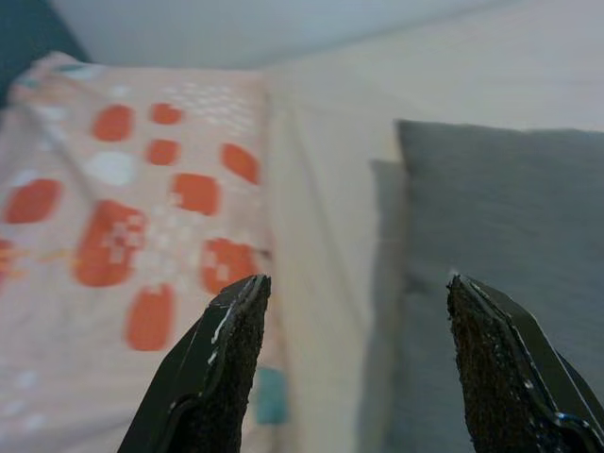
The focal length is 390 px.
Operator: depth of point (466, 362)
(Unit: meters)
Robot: Roughly 0.097 meters.
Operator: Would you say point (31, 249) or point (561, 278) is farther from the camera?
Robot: Point (31, 249) is farther.
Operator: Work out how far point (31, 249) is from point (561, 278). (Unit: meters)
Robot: My estimate is 0.440 meters.
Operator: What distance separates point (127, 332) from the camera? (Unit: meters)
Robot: Roughly 0.324 meters.
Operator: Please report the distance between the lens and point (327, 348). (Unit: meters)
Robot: Point (327, 348) sits about 0.409 meters away.
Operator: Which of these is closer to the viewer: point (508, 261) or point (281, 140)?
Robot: Looks like point (508, 261).
